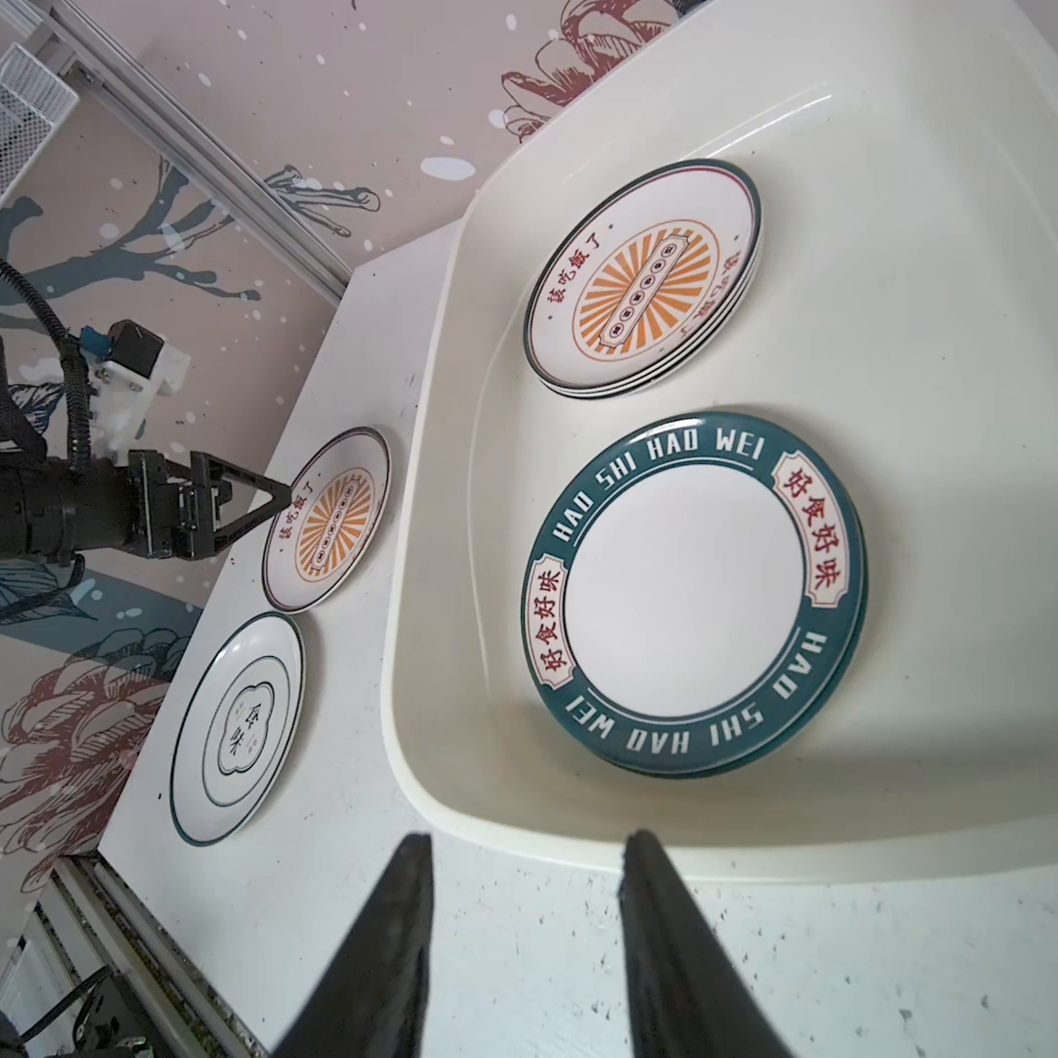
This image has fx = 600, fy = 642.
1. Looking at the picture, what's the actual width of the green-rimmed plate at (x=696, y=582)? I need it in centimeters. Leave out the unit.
17.5
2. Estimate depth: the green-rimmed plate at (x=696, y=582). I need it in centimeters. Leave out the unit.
31.1
